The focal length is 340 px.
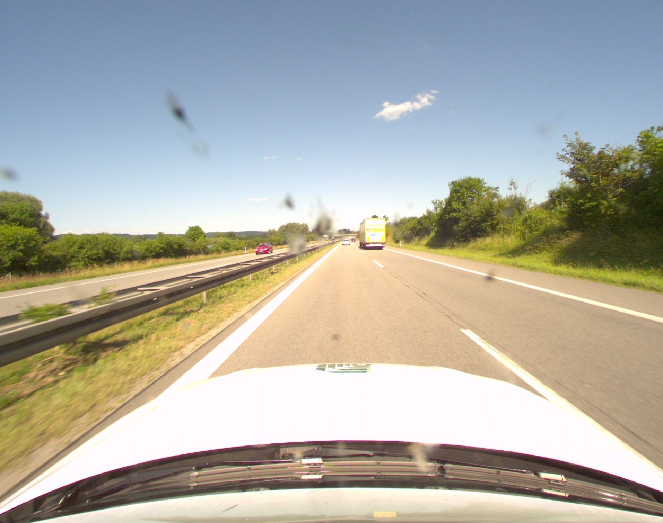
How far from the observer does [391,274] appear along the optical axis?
13541mm

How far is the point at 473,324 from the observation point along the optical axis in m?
5.74

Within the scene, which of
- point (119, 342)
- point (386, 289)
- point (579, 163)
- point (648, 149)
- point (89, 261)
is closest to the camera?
point (119, 342)

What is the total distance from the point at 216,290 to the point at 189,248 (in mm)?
48121

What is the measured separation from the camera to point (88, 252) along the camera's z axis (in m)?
33.3

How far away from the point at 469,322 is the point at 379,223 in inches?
1418

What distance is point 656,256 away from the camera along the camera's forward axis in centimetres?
1243

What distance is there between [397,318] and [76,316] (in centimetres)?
475

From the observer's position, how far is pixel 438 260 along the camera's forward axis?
812 inches

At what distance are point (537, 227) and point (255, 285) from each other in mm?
20501

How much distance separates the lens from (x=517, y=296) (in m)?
8.38

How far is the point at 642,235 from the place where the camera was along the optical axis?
14.0 m

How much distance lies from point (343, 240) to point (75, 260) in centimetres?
5012

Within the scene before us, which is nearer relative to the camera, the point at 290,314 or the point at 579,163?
the point at 290,314

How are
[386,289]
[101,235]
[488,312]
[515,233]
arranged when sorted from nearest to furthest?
1. [488,312]
2. [386,289]
3. [515,233]
4. [101,235]

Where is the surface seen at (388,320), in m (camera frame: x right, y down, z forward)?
(1.05, 1.06, 6.22)

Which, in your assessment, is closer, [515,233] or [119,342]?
[119,342]

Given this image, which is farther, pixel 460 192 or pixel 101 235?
pixel 101 235

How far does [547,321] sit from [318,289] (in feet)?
19.3

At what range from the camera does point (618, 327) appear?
5.43 metres

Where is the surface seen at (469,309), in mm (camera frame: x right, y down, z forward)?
(2845, 967, 6946)

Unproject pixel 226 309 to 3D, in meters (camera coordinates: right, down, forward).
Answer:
(-2.25, 1.00, 7.39)

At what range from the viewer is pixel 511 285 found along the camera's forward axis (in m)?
10.2
